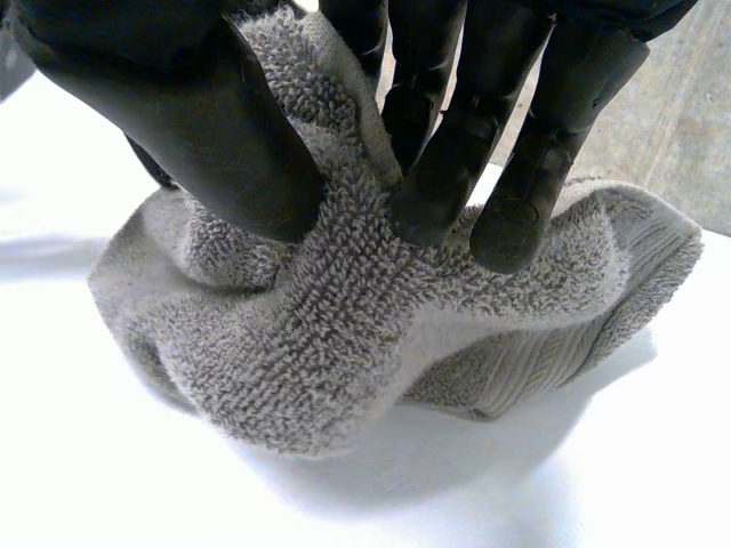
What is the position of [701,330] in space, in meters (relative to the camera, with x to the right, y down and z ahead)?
(0.250, 0.044, 0.327)

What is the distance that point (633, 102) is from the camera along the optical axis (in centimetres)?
58.4

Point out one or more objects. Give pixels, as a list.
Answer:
- towel (343, 341)

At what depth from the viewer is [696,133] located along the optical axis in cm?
54.3

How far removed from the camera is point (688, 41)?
52.8 centimetres

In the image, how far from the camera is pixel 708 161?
0.54m

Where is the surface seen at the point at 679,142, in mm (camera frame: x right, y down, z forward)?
(398, -161, 558)

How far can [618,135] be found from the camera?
1.992ft

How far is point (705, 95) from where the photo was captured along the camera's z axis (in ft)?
1.73

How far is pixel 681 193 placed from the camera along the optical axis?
22.41 inches

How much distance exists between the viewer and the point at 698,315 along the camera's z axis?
1.125ft
